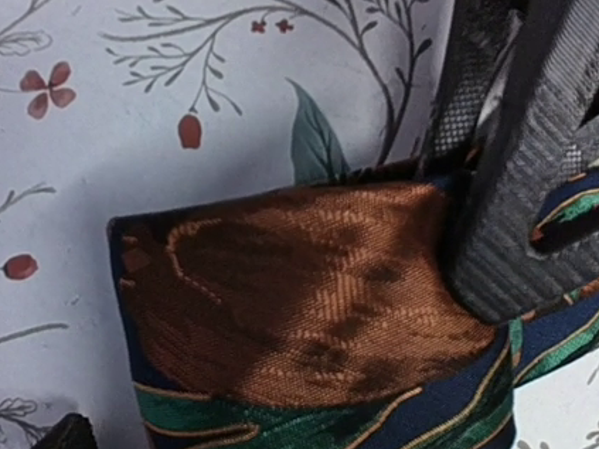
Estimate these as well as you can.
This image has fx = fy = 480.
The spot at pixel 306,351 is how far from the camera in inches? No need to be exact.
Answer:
3 in
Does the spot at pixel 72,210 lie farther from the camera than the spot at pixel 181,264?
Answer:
yep
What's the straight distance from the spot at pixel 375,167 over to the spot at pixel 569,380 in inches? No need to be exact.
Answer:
3 in
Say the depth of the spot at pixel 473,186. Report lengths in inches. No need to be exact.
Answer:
3 in
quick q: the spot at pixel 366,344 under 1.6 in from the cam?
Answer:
nope
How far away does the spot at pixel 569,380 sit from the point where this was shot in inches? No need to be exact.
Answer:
5 in
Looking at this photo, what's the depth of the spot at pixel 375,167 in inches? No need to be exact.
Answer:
4 in
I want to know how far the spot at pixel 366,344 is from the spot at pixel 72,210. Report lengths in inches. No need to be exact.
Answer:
3 in
